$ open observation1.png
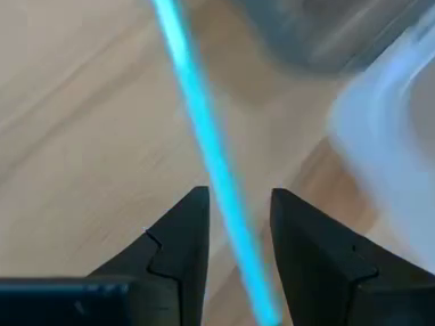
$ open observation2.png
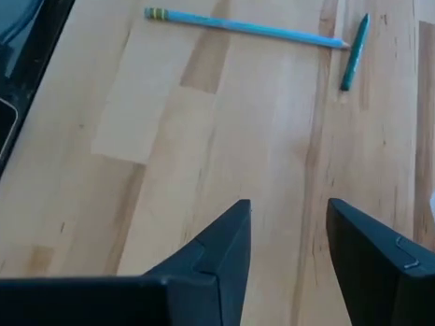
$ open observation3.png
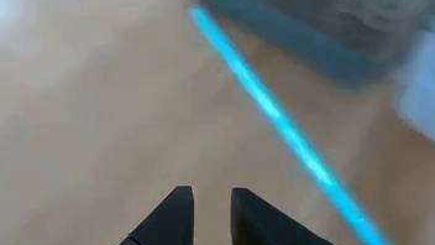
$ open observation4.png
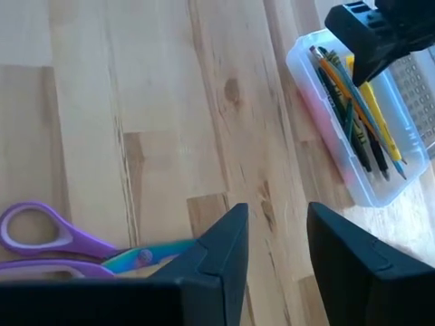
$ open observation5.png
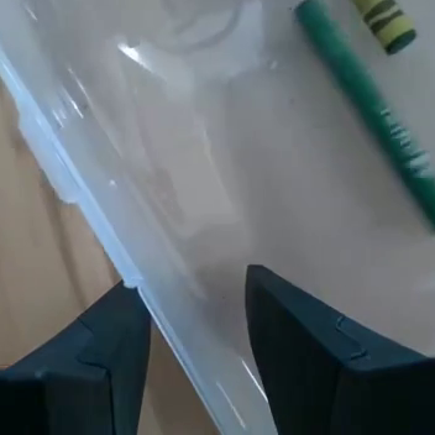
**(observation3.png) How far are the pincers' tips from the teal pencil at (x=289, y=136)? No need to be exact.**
98 millimeters

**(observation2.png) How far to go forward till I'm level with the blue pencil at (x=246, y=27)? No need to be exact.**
196 millimeters

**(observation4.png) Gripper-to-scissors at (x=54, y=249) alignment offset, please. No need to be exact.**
148 millimeters left / 72 millimeters down

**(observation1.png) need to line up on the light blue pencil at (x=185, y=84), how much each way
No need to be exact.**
19 millimeters left / 31 millimeters up

